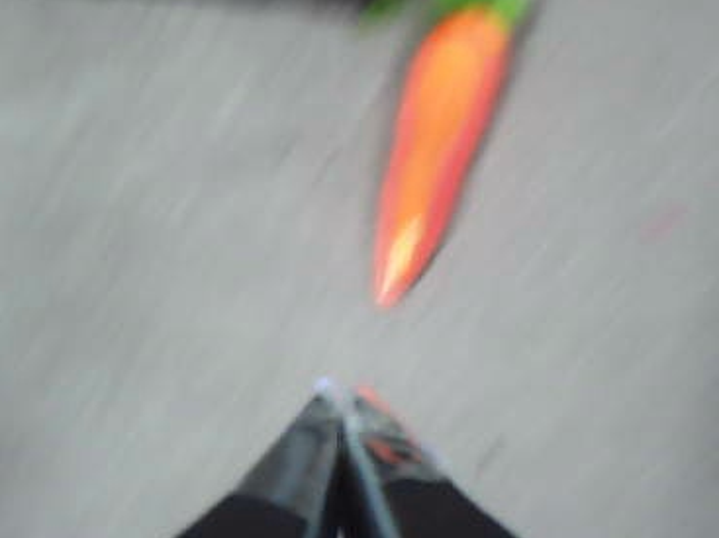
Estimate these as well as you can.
[request] How should I move, left or right, to get my gripper in line with the carrot? Use a full sentence.
[reply] Horizontally, the carrot is offset from the gripper to the right.
[request] How far is the carrot in front of your fingers, counting only the direction they point? In centimeters, please. Use a full sentence.
[reply] For the fingertips to be even with the carrot, the arm must advance 29.8cm.
